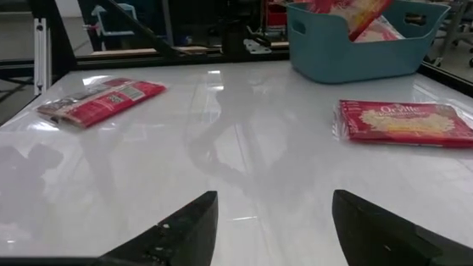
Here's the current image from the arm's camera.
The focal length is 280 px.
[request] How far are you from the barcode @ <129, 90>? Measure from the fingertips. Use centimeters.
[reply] 40.7 cm
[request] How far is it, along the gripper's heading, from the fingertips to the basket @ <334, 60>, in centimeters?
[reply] 39.5 cm
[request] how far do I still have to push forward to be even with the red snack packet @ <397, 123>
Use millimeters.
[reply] 244 mm
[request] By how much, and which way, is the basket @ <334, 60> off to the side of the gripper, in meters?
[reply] 0.135 m to the right
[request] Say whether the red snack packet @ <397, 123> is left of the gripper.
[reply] nope
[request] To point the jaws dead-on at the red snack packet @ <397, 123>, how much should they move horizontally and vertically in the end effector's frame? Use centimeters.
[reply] 18.0 cm to the right; 3.0 cm down
